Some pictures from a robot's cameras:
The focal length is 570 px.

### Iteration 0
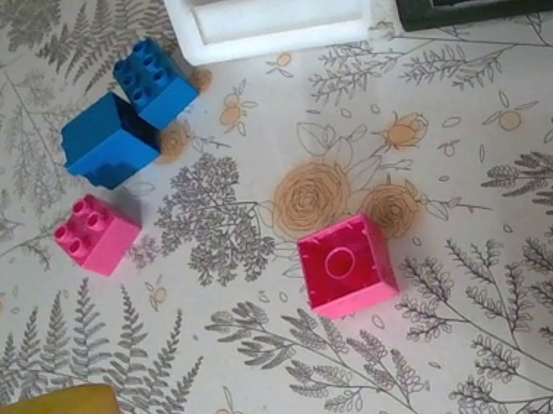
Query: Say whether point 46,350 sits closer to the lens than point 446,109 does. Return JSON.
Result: {"value": false}

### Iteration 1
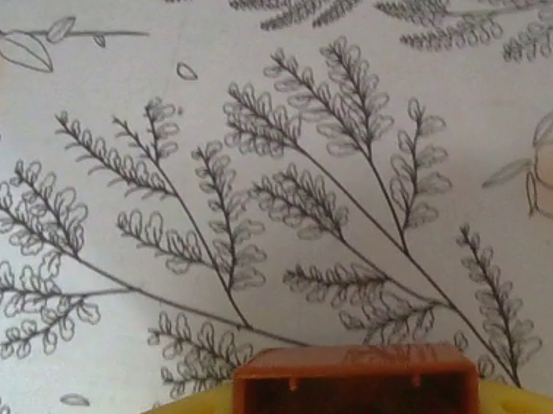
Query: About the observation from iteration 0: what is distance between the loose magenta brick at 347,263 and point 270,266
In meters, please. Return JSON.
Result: {"value_m": 0.054}
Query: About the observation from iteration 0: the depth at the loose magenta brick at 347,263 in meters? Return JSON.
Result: {"value_m": 0.226}
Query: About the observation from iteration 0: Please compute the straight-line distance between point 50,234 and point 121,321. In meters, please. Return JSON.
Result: {"value_m": 0.089}
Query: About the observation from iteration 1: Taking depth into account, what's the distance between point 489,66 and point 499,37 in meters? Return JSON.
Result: {"value_m": 0.006}
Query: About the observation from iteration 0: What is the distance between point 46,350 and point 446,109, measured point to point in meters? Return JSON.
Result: {"value_m": 0.245}
